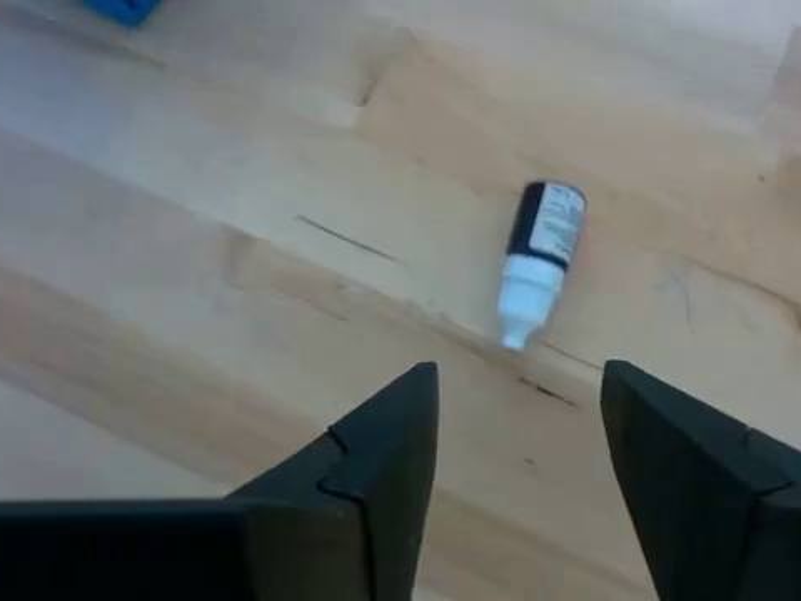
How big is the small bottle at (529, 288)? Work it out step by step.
Actual size ~ 4.9 cm
Edge pixels: (512, 349), (559, 184)
Size in pixels = sqrt((559 - 512)**2 + (349 - 184)**2) = 172 px
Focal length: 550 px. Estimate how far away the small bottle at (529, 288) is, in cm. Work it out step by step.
Depth = focal length * actual size / size in pixels = 550 * 4.9 / 172 = 15.7 cm
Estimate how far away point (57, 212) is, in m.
0.20
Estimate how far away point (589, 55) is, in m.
0.18
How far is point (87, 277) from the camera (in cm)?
18.8
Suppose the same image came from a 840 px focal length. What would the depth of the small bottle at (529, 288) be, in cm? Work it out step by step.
Depth = focal length * actual size / size in pixels = 840 * 4.9 / 172 = 23.9 cm
